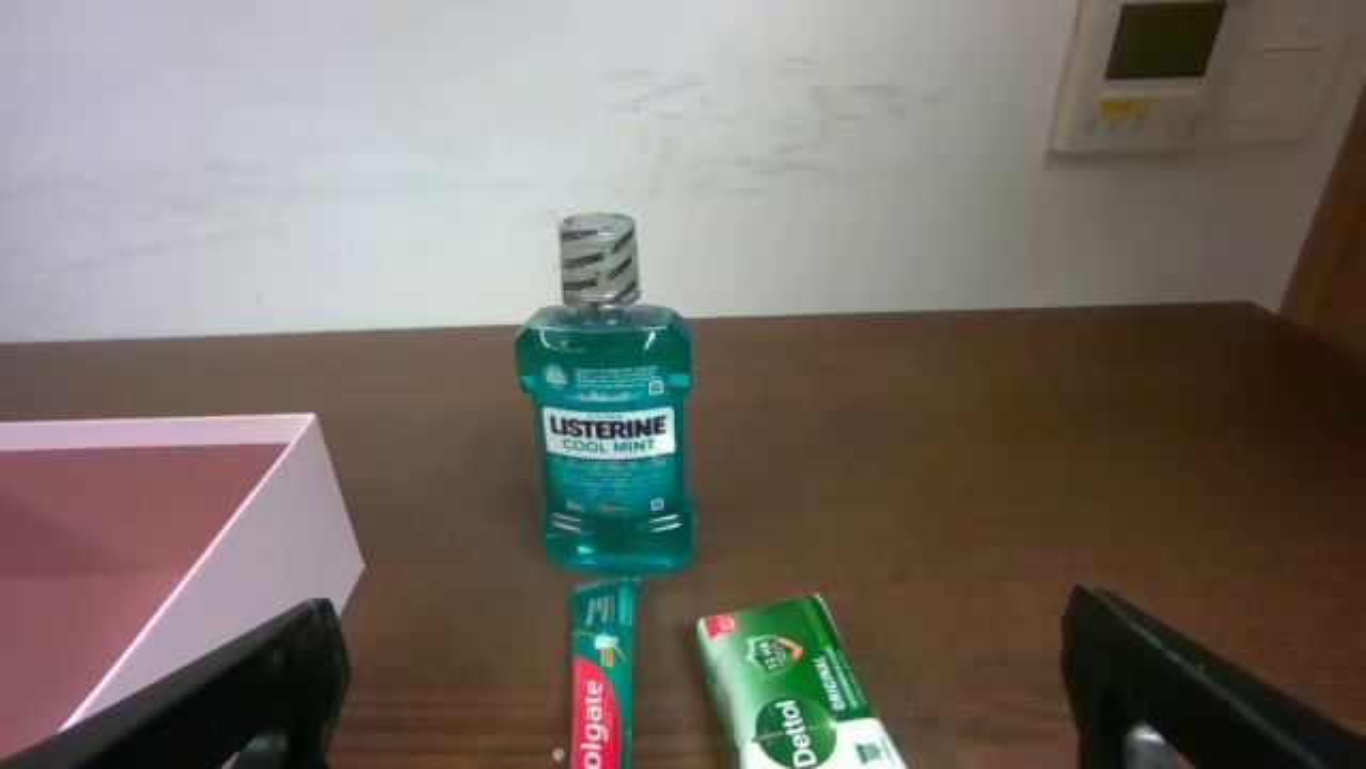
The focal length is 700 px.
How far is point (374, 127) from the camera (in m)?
0.544
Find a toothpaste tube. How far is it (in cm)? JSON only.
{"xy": [598, 682], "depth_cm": 27.1}
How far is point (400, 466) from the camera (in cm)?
42.9
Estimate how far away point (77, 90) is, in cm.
52.3
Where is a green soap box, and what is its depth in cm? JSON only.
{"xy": [797, 688], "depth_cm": 25.2}
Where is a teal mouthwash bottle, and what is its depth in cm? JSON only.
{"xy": [605, 428], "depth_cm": 30.2}
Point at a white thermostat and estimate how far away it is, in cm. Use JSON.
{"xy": [1196, 63], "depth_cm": 53.6}
